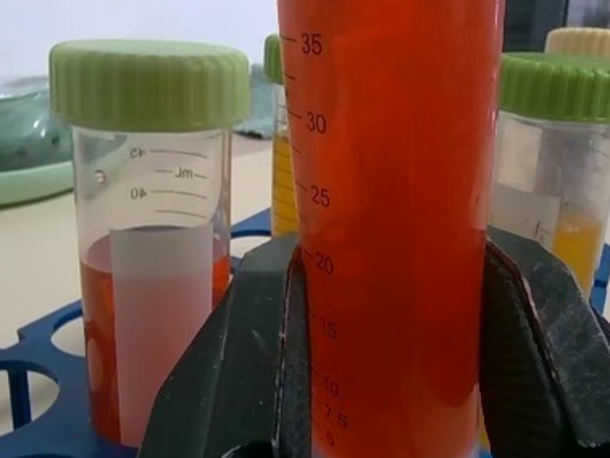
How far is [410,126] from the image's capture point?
74 millimetres

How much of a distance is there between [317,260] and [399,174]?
0.058 ft

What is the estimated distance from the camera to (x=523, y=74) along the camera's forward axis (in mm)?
138

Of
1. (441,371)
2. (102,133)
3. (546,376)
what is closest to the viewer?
(546,376)

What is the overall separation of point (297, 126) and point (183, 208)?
4.3 cm

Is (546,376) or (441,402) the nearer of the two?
(546,376)

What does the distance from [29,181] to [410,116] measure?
379 mm

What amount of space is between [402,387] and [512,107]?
0.082 meters

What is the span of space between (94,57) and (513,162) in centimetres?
9.4

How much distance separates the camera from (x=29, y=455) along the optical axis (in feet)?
0.414

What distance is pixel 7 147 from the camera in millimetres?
426

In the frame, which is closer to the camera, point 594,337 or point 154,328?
point 594,337

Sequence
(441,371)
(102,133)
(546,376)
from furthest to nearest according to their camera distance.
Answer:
(102,133) → (441,371) → (546,376)

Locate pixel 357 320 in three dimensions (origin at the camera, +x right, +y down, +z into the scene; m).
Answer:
(0.007, 0.012, 0.084)

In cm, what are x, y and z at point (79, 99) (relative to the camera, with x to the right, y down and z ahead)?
(-3.8, -2.2, 10.9)

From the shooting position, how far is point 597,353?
6.5 centimetres

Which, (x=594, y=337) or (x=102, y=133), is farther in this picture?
(x=102, y=133)

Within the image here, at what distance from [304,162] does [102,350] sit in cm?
6.7

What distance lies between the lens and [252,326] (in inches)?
2.90

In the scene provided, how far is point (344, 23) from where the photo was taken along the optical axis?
0.073 metres

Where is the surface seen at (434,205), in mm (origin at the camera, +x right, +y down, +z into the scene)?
(16, -3, 77)

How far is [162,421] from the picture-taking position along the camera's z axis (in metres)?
0.064

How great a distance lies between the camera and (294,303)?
3.30 inches
